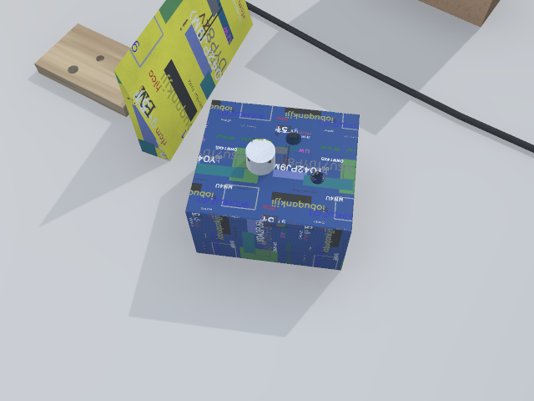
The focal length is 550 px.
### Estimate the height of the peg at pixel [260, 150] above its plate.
Around 1.1 cm.

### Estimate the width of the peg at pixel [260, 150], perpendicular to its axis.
Around 1.5 cm.

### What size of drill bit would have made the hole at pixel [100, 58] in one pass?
Around 0.6 cm.

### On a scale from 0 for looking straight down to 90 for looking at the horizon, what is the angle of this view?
Around 30 degrees.

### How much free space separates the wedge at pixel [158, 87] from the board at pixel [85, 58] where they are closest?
Around 1.6 cm.

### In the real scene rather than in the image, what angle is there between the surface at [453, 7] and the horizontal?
Around 90 degrees.

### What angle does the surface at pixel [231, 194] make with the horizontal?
Around 0 degrees.

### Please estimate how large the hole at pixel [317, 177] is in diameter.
Around 0.8 cm.

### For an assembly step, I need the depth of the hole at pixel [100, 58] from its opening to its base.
Around 0.4 cm.

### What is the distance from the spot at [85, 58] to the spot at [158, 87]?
Around 8.6 cm.

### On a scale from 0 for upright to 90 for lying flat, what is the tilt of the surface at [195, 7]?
Around 15 degrees.

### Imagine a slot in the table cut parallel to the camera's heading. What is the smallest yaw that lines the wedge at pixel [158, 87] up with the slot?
Around 23 degrees.

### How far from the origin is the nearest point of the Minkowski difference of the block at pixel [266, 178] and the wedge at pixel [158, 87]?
Around 2.4 cm.

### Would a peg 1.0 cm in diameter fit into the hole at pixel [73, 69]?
No.

